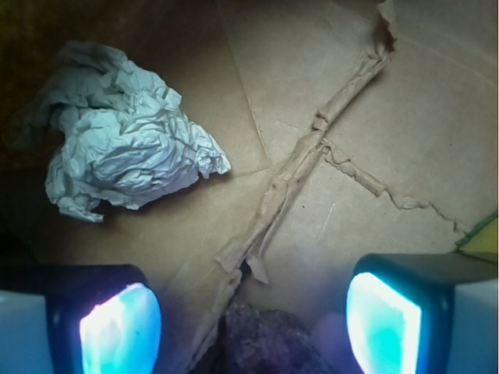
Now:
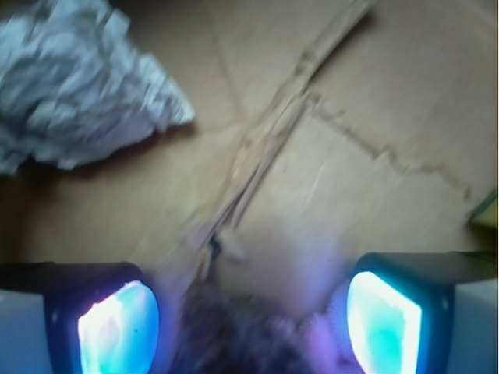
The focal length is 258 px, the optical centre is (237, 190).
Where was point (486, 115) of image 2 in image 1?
[475, 157]
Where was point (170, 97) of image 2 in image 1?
[216, 156]
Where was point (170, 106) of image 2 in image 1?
[214, 161]
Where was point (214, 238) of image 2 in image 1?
[245, 261]
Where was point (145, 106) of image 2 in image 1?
[197, 162]
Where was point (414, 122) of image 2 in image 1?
[410, 166]
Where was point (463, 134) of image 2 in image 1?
[453, 175]
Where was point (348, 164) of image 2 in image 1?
[355, 203]
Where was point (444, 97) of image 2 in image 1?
[437, 143]
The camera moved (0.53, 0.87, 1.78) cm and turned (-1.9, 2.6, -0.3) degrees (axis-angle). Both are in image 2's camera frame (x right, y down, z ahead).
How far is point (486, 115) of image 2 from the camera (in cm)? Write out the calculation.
In image 1: (475, 157)
Lens distortion: too large to triangulate
Depth by eye ≈ 7.0 cm
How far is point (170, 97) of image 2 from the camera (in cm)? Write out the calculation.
In image 1: (216, 156)
Lens distortion: small
Corrected for the turn = (216, 156) rotated by (1.9, -2.6, 0.3) degrees = (204, 147)
Parallax in y = 147 − 97 = 50 px
Pixels from centre = 147 − 190 = -43 px
Depth = (focal length × move down − pixels from centre × move ahead) / parallax = (258 × 0.87 − (-43) × 1.78) / 50 = (224.46 − (-76.54)) / 50 = 301 / 50 = 6.0 cm
